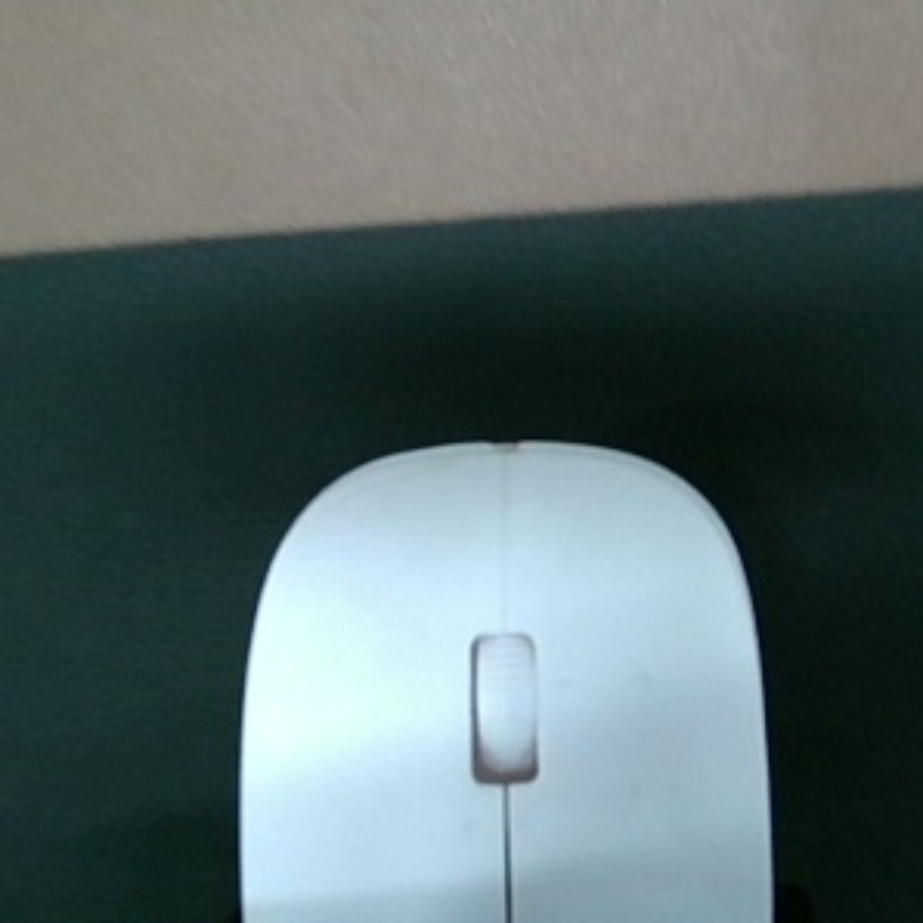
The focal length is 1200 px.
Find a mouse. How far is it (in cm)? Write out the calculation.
Position in the image: (506, 782)
Opposite edges: (240, 830), (769, 830)
Span in pixels = 769 - 240 = 529 px
Physical span ≈ 5.6 cm
Distance from the camera = focal length * physical span / span in pixels = 1200 * 5.6 / 529 = 12.7 cm
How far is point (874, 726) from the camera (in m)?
0.173
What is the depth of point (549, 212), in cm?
15.6
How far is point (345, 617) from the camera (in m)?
0.126
